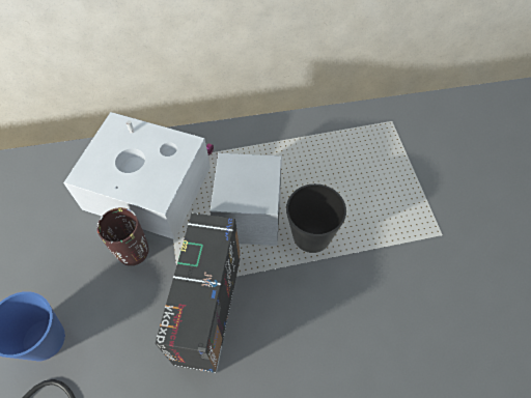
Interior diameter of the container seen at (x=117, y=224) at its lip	0.050 meters
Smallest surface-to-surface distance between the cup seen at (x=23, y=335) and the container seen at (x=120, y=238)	0.097 meters
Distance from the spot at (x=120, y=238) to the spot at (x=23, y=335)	0.177 meters
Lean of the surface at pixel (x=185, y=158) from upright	90 degrees
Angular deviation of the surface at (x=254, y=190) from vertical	90 degrees
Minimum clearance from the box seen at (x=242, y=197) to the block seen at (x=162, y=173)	0.036 meters
